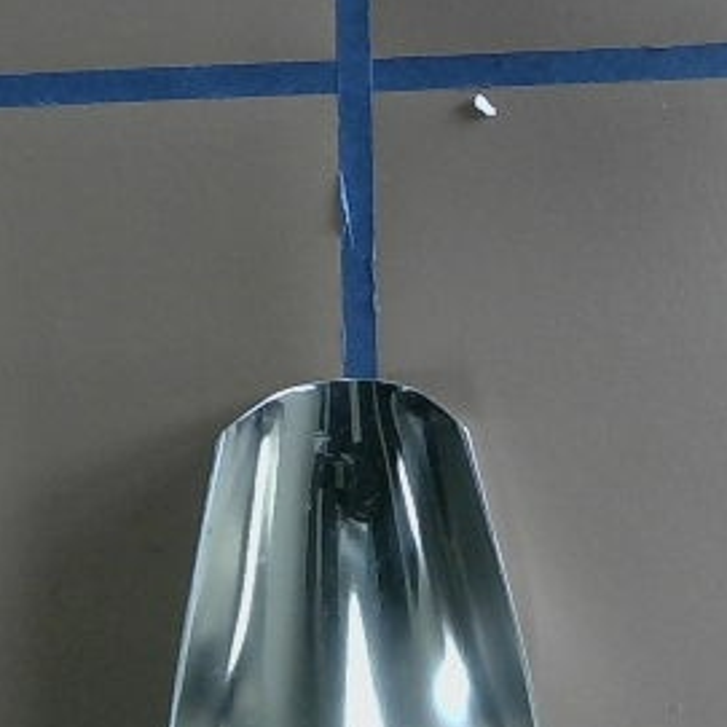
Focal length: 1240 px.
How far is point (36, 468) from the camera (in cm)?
37.0
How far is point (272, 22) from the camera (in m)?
0.368
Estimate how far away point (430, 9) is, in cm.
36.5
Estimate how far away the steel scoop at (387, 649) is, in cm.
33.4
